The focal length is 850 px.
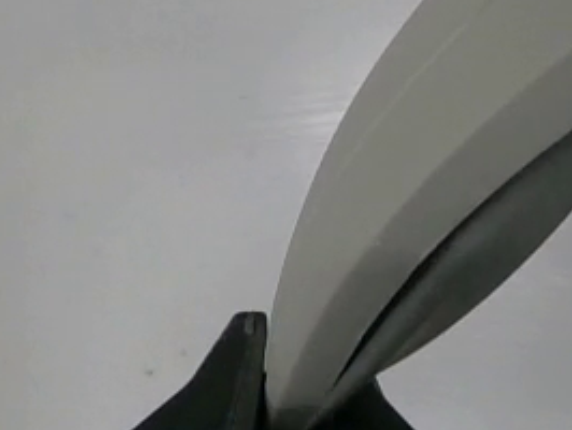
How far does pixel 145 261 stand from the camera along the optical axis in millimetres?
437

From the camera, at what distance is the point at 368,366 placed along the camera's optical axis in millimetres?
97

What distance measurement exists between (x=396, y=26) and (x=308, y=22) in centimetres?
4.2

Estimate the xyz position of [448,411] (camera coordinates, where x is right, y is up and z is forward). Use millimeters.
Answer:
(72, -88, 370)

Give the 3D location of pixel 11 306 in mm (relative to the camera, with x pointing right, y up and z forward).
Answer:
(-155, -52, 485)

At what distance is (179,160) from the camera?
1.374ft

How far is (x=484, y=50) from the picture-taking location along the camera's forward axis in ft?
0.29

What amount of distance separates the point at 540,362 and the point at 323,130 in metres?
0.14

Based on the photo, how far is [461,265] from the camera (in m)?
0.10

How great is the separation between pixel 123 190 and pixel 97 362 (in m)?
0.10

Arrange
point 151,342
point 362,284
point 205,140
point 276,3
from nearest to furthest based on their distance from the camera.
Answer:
point 362,284 → point 276,3 → point 205,140 → point 151,342

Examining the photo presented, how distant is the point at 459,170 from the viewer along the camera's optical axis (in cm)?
8.5

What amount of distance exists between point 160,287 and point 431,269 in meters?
0.35

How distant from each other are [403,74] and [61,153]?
37.7 cm

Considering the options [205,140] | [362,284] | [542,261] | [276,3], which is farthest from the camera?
[205,140]

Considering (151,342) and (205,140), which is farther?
(151,342)

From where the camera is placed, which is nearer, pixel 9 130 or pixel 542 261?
pixel 542 261

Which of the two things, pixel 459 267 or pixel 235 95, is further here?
pixel 235 95

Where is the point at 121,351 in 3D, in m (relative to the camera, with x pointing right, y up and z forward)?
(-0.087, -0.073, 0.452)

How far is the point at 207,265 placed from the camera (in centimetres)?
41.9

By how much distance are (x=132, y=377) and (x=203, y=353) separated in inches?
1.92

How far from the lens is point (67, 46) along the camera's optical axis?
44.1cm

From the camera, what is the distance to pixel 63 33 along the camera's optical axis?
1.450 ft
